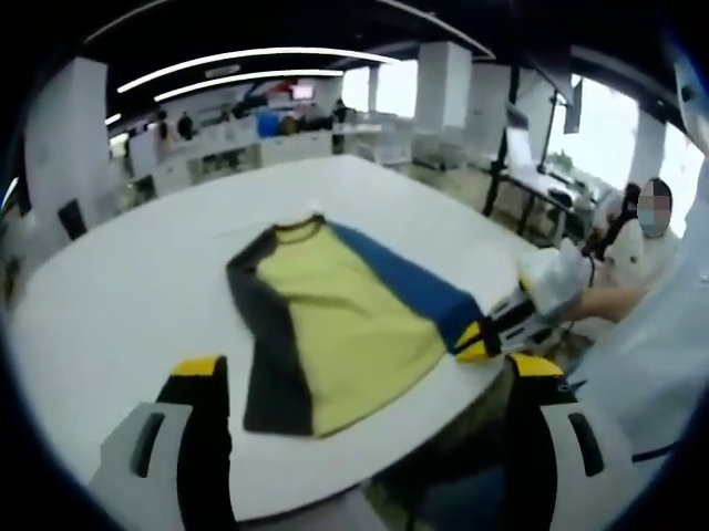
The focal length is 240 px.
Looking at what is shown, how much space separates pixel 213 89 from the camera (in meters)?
4.34

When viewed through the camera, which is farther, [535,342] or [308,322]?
[308,322]

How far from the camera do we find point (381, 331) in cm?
32.1

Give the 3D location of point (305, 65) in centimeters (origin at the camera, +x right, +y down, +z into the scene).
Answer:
(-172.0, -571.4, 502.2)

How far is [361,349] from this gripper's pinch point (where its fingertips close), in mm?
189

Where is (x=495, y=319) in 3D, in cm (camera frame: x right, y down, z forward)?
(17.5, 7.9, 27.0)

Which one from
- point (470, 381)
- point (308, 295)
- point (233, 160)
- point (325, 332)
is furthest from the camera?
point (233, 160)

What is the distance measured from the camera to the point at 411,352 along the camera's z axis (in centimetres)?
29.4

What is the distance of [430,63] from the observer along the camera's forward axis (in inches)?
120.12

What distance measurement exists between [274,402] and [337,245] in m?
0.34

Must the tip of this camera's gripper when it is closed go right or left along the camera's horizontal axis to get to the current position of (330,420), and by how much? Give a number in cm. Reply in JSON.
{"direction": "left", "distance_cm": 3.4}

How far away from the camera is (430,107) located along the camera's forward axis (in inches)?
139.77

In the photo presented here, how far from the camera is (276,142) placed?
2056 mm

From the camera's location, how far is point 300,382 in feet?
0.79

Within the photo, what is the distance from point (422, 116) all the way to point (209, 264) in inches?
180.10

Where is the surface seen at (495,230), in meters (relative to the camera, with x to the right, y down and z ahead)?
(0.381, -0.083, 0.599)

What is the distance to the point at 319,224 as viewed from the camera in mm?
562

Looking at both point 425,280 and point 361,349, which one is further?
point 425,280

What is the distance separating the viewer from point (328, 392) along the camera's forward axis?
0.809 feet

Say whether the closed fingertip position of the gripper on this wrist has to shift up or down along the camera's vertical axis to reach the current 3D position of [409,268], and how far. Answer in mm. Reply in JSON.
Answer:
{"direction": "up", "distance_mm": 35}

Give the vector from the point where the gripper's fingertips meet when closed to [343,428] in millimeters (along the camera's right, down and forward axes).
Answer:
(-19, 138, 88)

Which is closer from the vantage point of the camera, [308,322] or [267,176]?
[308,322]

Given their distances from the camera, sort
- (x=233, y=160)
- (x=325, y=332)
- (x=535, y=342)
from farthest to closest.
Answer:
1. (x=233, y=160)
2. (x=325, y=332)
3. (x=535, y=342)

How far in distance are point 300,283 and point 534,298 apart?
0.34 meters

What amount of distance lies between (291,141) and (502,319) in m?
2.46

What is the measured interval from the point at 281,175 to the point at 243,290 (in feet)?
2.37

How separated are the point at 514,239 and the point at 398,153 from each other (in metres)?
2.10
